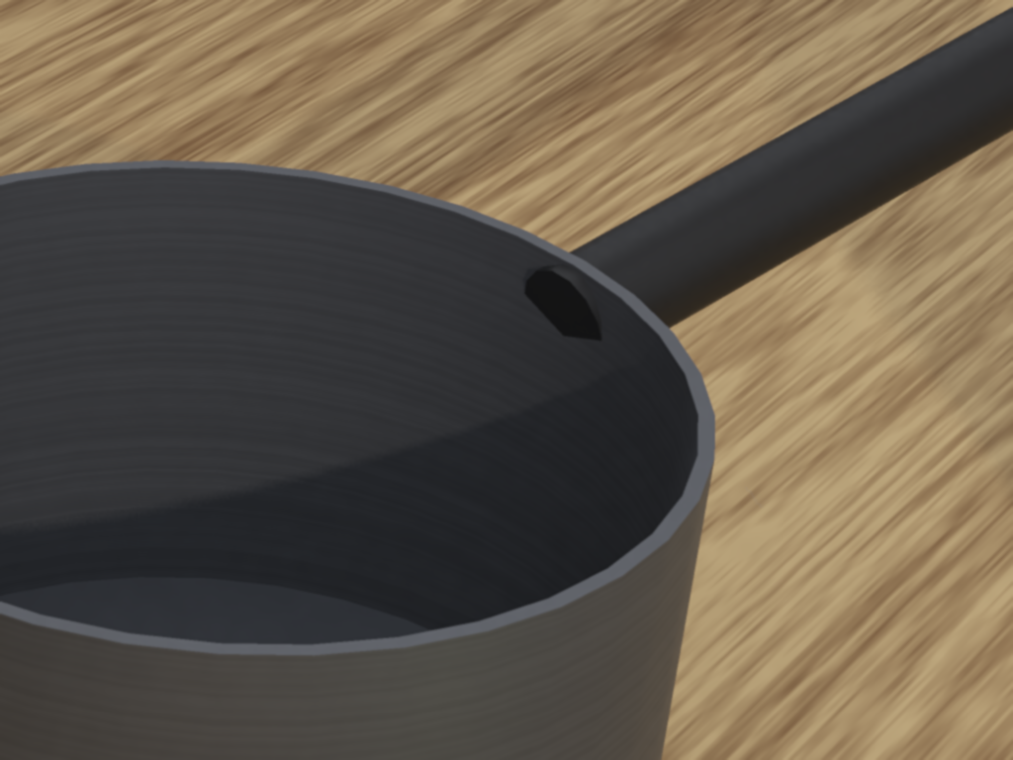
What's the distance between the spot at pixel x=42, y=219 and the spot at pixel x=550, y=539? Give it in mm. Answer in JSON. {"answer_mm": 115}
Quick sanity check: the spot at pixel x=42, y=219 more than 500 millimetres out from the camera? Answer in JSON. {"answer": true}
Is the distance from the camera to the spot at pixel x=639, y=32 greater than the distance to the spot at pixel x=834, y=546? Answer in JSON. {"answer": true}
What depth would a depth sensor at the camera report for the spot at pixel x=225, y=381? Give it in mm. Answer in JSON. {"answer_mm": 800}
Depth estimate for the spot at pixel x=893, y=157, please. Give it in mm. Answer in JSON. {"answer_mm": 796}
I'd like to know the distance between the spot at pixel x=893, y=157 and the spot at pixel x=713, y=499. Give it in mm. Answer in JSON. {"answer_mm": 110}
